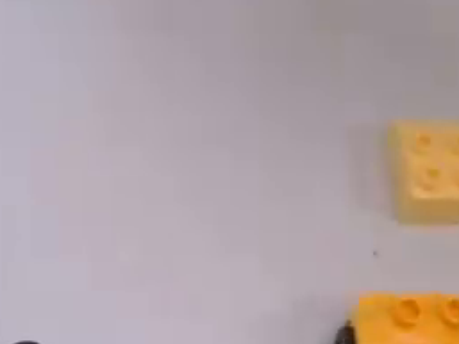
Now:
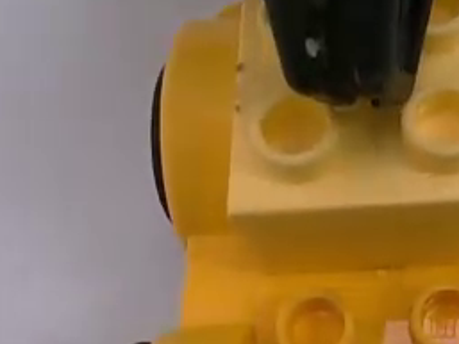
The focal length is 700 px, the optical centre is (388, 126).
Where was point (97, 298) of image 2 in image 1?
out of view
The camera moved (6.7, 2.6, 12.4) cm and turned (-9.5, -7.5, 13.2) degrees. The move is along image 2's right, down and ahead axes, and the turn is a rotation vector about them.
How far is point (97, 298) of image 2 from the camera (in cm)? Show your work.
In image 1: out of view, so can't triangulate
Depth ≈ 11.1 cm
